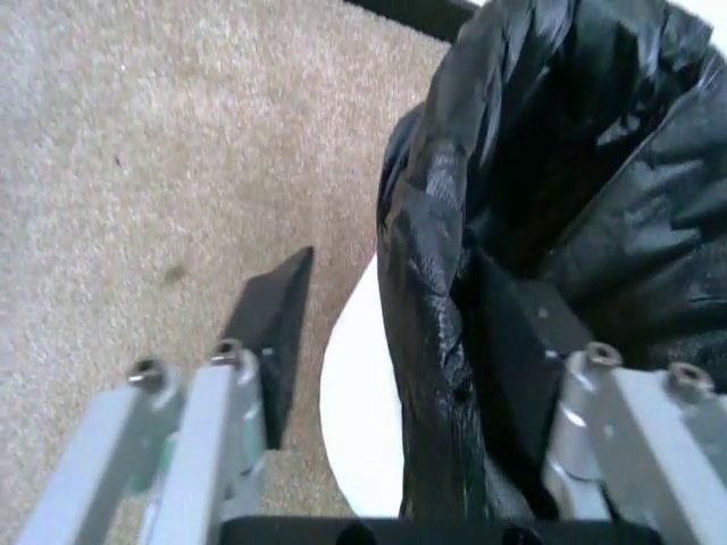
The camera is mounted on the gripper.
does the spot at (202, 353) sit further than 20 cm away from the lens
True or false?
True.
In the actual world, the spot at (49, 100) is how far from the spot at (183, 282) in cm? No need to be exact. Leave out the unit.
18
What depth does the camera see the spot at (49, 100) at in cm? No need to be exact. Leave out the unit.
34
Compute the norm of the vector from the spot at (91, 117) to the spot at (202, 353). Give it in cm. No need to be exact. Leave out the unit.
20
Determine the additional camera distance of the spot at (316, 30) over the spot at (183, 282). Give it in cm. No need to be exact. Leave out the unit.
11
Say which is more distant from the camera: the spot at (28, 341) or the spot at (91, 117).
spot at (91, 117)
Estimate how far from the lens the spot at (65, 435) is. Give it in cm. No need to be exact. Leave out the unit.
29
